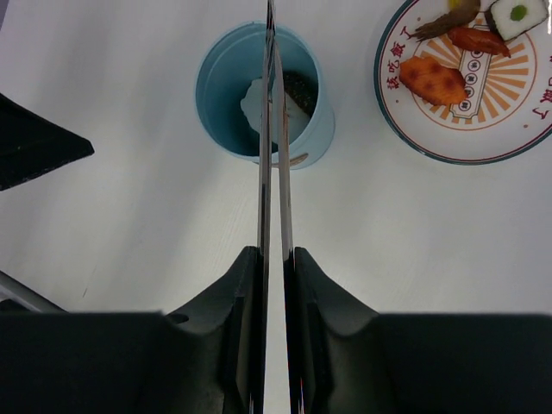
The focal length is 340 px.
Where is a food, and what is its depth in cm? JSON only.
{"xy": [437, 84], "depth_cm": 35.0}
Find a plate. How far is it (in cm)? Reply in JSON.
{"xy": [504, 116], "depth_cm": 35.4}
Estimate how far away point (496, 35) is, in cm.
34.0
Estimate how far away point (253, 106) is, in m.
0.34
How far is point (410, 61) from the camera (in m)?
0.36
